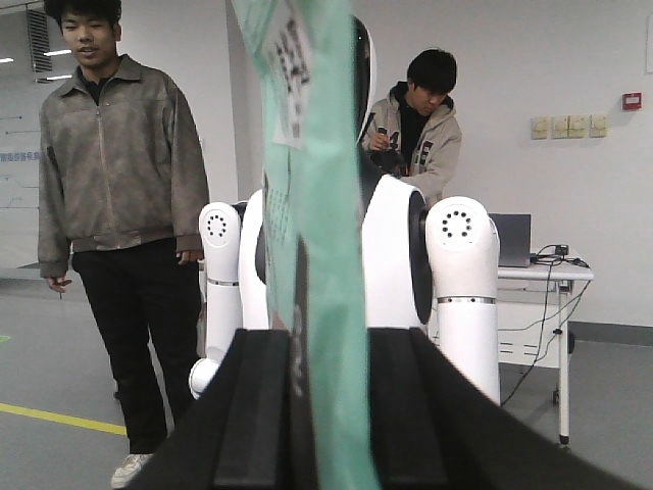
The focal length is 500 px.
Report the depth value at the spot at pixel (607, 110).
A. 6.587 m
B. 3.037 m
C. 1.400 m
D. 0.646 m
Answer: B.
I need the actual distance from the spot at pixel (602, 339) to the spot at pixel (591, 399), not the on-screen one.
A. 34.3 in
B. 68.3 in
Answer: A.
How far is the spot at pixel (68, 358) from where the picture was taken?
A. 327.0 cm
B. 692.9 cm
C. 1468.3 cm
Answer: A.
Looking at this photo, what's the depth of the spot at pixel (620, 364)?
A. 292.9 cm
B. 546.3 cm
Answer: A.
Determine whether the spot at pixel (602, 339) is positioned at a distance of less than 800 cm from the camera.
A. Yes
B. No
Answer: A.
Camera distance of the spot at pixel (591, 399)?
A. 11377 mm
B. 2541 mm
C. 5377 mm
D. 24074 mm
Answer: B.
